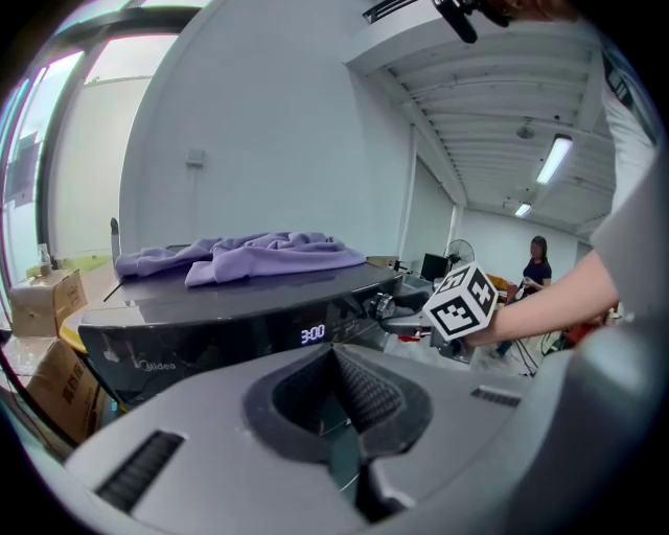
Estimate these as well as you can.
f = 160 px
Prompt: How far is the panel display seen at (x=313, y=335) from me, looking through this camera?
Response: 0.21 m.

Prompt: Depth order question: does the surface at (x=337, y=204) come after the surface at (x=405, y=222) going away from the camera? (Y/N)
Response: N.

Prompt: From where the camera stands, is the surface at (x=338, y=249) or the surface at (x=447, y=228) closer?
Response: The surface at (x=338, y=249).

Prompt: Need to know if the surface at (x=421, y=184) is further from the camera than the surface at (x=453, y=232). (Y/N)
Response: N.

